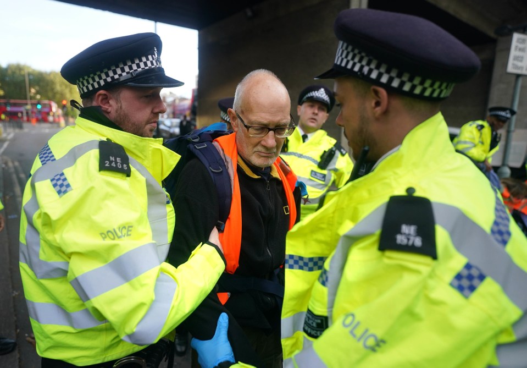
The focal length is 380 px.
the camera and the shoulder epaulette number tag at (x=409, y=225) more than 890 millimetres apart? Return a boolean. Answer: False
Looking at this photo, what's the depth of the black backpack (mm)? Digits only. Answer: 1062
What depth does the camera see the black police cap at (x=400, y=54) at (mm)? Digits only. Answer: 646
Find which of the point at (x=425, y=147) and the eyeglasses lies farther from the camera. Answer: eyeglasses
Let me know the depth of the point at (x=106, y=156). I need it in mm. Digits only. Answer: 820
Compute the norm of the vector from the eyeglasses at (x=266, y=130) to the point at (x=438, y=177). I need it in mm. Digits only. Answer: 601
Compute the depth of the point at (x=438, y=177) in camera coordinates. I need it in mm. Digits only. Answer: 653
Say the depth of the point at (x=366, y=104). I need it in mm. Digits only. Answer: 738
